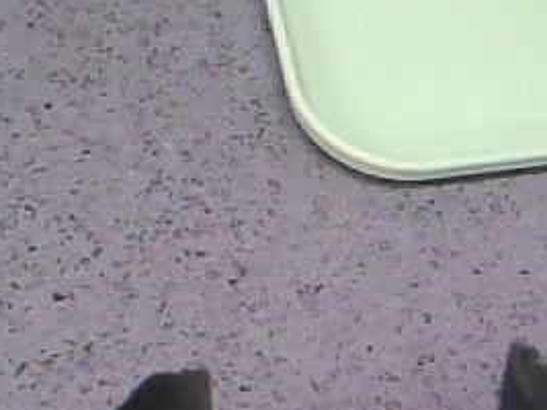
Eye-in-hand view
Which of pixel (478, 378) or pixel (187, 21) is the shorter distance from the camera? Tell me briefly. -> That would be pixel (478, 378).
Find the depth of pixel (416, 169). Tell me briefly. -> 27.7 centimetres.
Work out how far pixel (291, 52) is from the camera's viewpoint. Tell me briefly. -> 30.8 centimetres from the camera.
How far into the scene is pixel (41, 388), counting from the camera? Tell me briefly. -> It's about 25.2 centimetres away.
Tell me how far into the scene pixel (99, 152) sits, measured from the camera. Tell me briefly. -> Depth: 28.8 centimetres.
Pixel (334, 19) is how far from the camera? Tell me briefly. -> Pixel (334, 19) sits about 32.0 centimetres away.
